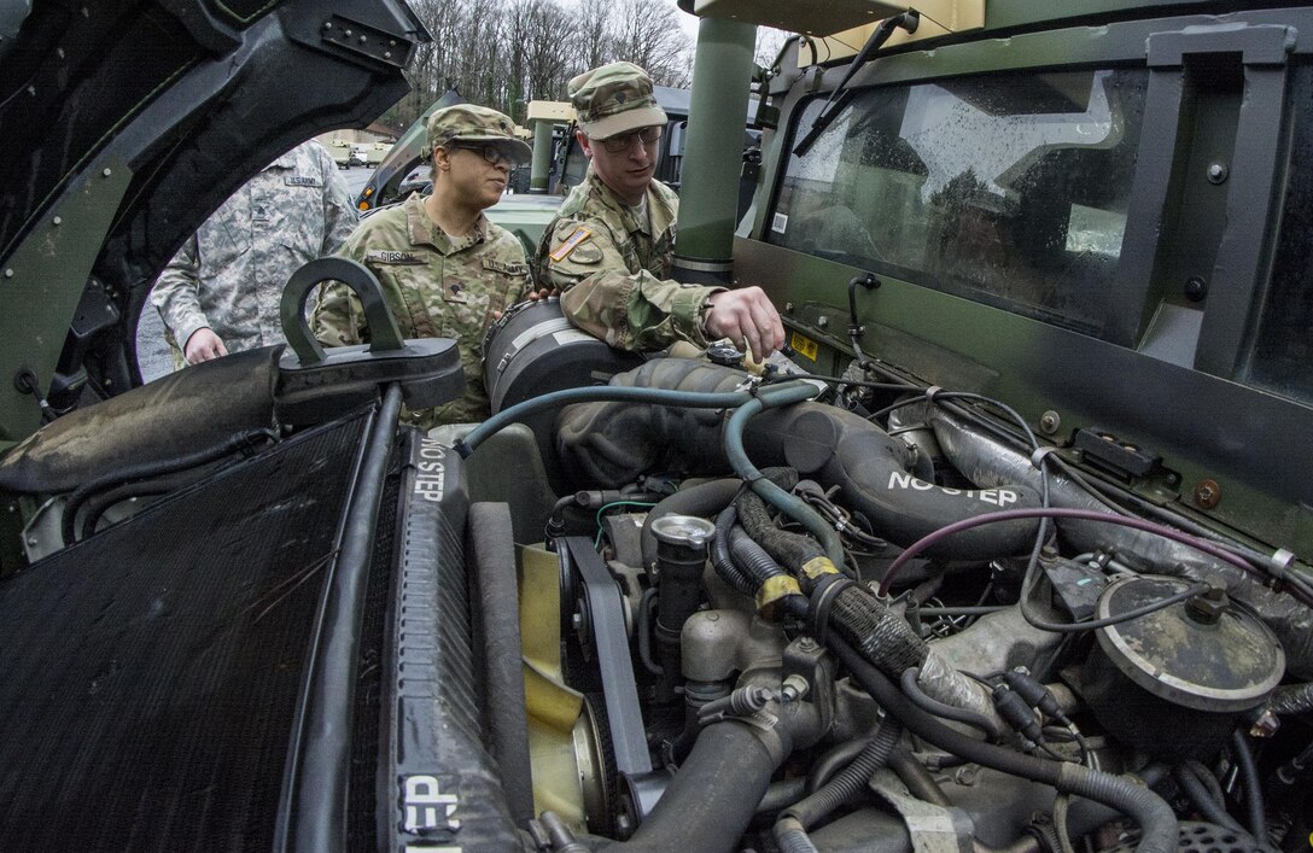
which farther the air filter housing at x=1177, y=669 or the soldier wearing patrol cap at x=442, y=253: The soldier wearing patrol cap.
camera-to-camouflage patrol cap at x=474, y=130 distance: 2.3m.
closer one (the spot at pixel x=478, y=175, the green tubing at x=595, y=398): The green tubing at x=595, y=398.
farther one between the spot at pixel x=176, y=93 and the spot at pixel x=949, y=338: The spot at pixel x=949, y=338.
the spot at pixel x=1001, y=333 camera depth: 1.7m.
